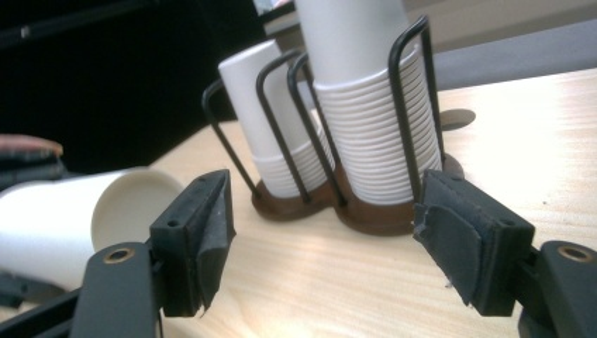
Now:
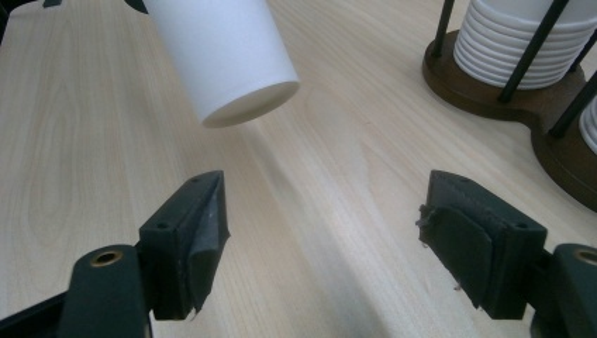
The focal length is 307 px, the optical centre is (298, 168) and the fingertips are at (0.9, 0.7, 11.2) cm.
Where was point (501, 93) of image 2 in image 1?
[303, 198]
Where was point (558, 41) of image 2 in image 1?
[301, 158]
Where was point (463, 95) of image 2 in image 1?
[287, 211]
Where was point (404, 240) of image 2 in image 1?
out of view
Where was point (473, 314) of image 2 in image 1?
out of view
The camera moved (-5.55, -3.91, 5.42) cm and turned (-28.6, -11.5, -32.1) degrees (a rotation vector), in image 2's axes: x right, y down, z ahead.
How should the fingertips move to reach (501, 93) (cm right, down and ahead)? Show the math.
Match in image 1: (303, 198)
Lens distortion: small
Without the rotation = (303, 198) rotated by (28.6, 11.5, 32.1) degrees = (393, 61)
Parallax in x = 393 - 501 = -108 px
Pixels from centre = 393 - 298 = 95 px
Depth = (focal length · move right - pixels from centre · move ahead) / parallax = (307 · (-5.55) - 95 · 5.42) / (-108) = (-1703.85 - 514.9) / (-108) = -2218.75 / (-108) = 20.5 cm
Right of the camera ≈ 13.7 cm
Down from the camera ≈ -5.1 cm
From the fingertips = (right, down, depth) - fingertips = (13.7, -5.1, 20.5) - (0.9, 0.7, 11.2) = (12.8, -5.8, 9.3) cm
If I closed now, would that point be between the fingertips? no
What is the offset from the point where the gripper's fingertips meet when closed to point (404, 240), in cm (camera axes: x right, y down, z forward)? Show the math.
Match in image 1: out of view, so can't triangulate
Depth ≈ 16.0 cm
Right of the camera = (x - centre x) · depth / focal length = (404 - 298) · 16.0 / 307 = 5.5 cm
Down from the camera = (y - centre y) · depth / focal length = (240 - 168) · 16.0 / 307 = 3.8 cm
From the fingertips = (right, down, depth) - fingertips = (5.5, 3.8, 16.0) - (0.9, 0.7, 11.2) = (4.6, 3.1, 4.8) cm
If I closed now, would that point be between the fingertips? no
